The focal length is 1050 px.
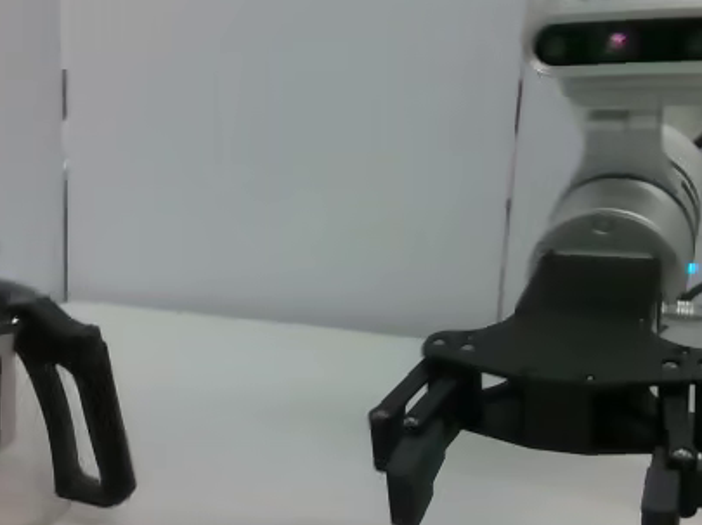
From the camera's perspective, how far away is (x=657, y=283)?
411 millimetres

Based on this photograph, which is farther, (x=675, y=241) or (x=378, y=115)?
(x=378, y=115)

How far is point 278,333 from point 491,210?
0.204 metres

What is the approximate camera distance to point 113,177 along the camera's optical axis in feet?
2.997

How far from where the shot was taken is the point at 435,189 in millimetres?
883

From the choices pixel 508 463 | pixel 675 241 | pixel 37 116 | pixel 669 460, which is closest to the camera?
pixel 669 460

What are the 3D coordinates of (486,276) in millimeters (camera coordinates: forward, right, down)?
(897, 113, 12)

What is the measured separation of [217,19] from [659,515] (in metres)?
0.639

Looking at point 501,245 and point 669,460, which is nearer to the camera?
point 669,460

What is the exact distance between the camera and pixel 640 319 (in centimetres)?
40.7

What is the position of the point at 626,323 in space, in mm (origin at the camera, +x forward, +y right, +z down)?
(406, 103, 23)

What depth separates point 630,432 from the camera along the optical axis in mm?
370

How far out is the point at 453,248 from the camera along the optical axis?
894 millimetres

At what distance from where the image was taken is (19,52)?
815mm

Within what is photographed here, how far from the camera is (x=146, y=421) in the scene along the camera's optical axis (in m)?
0.678

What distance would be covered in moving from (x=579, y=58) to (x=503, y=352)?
0.118m

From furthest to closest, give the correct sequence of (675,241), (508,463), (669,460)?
(508,463) → (675,241) → (669,460)

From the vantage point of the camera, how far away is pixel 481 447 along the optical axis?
2.211 feet

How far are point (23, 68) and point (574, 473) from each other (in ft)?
1.688

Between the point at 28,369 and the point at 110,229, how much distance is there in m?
0.417

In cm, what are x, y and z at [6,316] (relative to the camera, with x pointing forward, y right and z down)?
(50.5, -16.7, 2.6)

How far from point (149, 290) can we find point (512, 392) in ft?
1.981

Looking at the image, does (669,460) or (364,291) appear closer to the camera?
(669,460)
